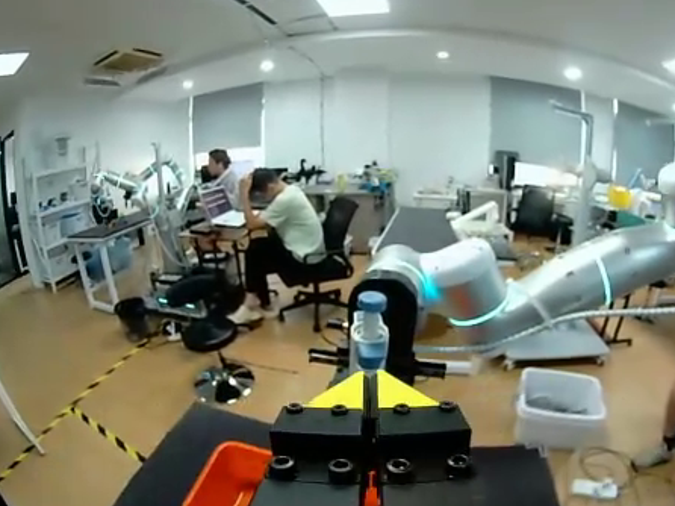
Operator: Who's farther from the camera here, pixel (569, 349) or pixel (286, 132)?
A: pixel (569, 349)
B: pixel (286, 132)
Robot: B
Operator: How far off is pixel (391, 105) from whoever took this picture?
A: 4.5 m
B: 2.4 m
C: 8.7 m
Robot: A
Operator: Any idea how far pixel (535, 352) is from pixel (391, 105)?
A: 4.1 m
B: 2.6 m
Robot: A
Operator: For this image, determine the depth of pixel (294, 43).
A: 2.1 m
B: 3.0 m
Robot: B
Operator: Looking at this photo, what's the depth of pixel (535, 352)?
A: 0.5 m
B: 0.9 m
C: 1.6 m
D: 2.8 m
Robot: C
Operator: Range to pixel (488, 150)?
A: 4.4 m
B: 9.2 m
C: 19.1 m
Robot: A
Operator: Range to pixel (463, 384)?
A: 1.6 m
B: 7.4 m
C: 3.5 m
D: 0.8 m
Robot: A
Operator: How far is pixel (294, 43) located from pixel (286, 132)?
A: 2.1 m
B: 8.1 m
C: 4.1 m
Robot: A
